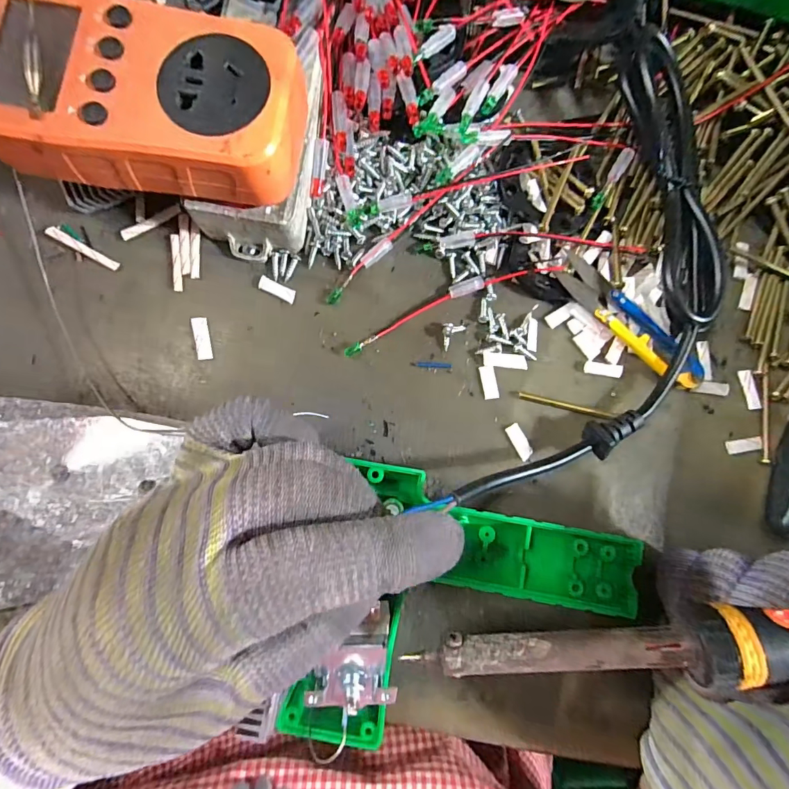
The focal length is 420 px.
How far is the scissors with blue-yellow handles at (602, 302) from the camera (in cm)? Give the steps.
Endpoints: (562, 271), (696, 386)
Physical size ≈ 9.6 cm
Size in the image = sqrt((696 - 562)^2 + (386 - 271)^2) = 177 px
Depth = focal length * physical size / size in the image = 420 * 9.6 / 177 = 22.8 cm
